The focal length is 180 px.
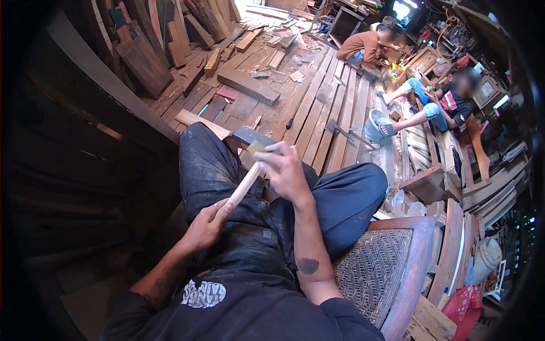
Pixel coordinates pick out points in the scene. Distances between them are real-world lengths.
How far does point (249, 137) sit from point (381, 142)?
1.555m

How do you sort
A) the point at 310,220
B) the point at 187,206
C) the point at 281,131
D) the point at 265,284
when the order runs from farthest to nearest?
the point at 281,131, the point at 187,206, the point at 310,220, the point at 265,284

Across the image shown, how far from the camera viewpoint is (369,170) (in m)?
0.423

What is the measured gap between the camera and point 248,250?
1.067 feet

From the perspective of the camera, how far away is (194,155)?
499 mm

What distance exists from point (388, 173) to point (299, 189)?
130.1 cm

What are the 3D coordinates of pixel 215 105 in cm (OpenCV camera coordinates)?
(-49.1, -50.7, 127.5)

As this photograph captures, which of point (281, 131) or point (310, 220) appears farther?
point (281, 131)

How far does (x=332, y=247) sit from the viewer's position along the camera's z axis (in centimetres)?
40.6

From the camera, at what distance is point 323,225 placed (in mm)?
412

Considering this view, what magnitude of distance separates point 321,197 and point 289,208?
0.290 feet

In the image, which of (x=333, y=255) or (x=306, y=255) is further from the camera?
(x=333, y=255)

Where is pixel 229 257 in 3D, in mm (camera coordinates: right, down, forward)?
(-97, 181, 319)

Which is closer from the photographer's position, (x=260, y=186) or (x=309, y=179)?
(x=309, y=179)

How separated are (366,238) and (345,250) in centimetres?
7.1

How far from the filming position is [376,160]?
1448mm

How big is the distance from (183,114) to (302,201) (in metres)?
1.236

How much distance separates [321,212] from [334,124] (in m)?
1.019

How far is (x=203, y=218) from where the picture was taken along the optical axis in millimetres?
321

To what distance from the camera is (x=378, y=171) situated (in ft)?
1.391

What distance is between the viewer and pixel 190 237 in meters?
0.291

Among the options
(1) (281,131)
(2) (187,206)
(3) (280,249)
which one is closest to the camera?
(3) (280,249)

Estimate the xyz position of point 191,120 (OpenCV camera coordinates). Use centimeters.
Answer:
(-62.1, -35.2, 113.5)
